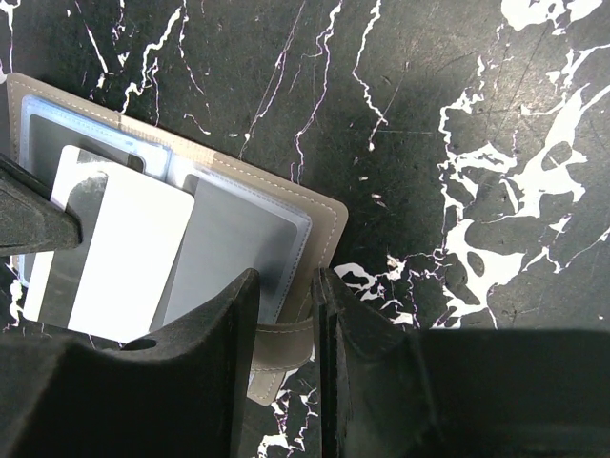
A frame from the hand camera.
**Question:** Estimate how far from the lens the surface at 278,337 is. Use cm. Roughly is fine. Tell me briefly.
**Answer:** The surface at 278,337 has a depth from the camera of 15cm.

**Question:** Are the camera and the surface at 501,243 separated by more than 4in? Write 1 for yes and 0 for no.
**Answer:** 1

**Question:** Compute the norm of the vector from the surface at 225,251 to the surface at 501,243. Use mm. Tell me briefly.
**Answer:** The surface at 225,251 and the surface at 501,243 sit about 106mm from each other.

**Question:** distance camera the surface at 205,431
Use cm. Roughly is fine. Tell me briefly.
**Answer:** The estimated depth of the surface at 205,431 from the camera is 7cm.

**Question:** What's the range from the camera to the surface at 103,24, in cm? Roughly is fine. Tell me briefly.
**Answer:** The surface at 103,24 sits 15cm from the camera.

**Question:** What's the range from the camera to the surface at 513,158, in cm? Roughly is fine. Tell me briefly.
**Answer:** The distance from the camera to the surface at 513,158 is 12cm.

